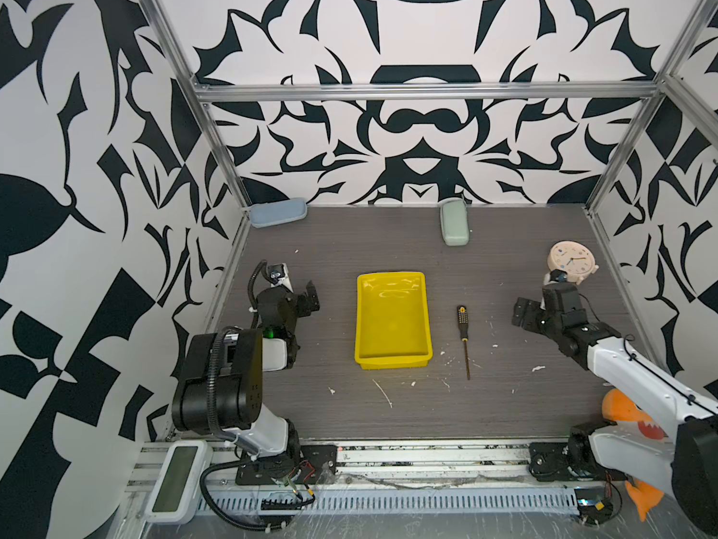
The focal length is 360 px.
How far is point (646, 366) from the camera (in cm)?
53.2
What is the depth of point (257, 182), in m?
1.20
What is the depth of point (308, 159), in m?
1.15
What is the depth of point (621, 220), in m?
1.13
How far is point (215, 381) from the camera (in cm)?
43.1
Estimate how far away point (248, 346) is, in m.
0.50
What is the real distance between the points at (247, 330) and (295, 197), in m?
0.80
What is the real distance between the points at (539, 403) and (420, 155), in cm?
74.5
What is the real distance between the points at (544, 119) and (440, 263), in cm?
50.9
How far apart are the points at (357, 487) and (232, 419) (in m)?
0.40
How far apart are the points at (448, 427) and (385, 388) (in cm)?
16.5
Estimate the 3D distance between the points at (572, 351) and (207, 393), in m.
0.56
